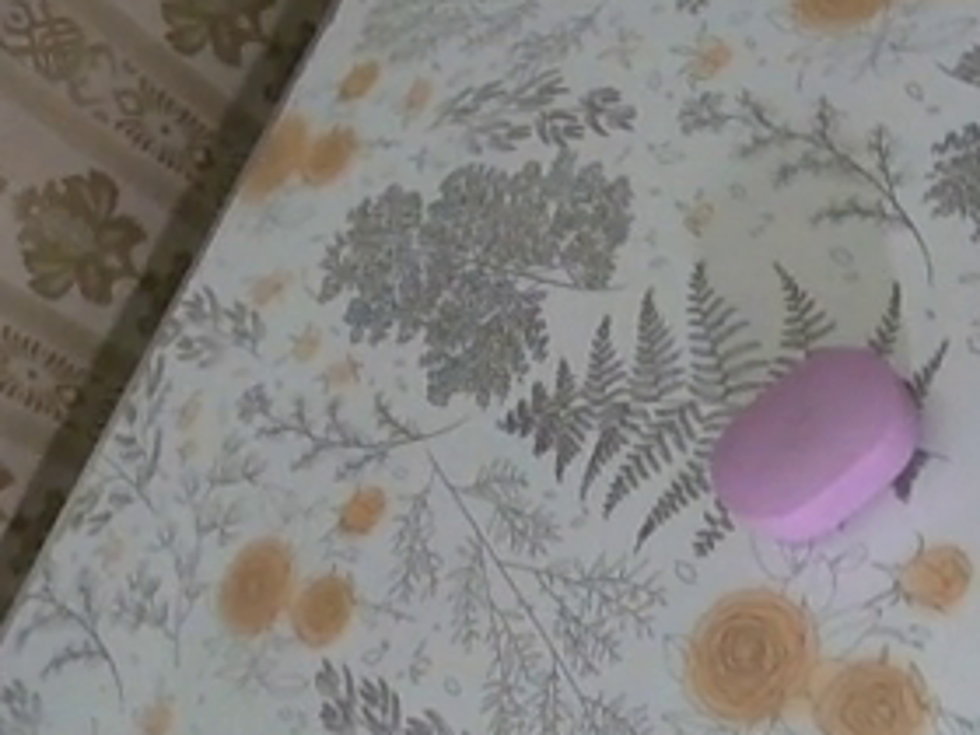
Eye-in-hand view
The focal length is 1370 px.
Which way should the gripper drift, left or right, to bump into the lilac case seen at (x=817, y=446)?
[A] left
[B] right
B
Would the lilac case seen at (x=817, y=446) be on the left or right hand side of a person looking over the camera's shoulder?
[A] left
[B] right
B
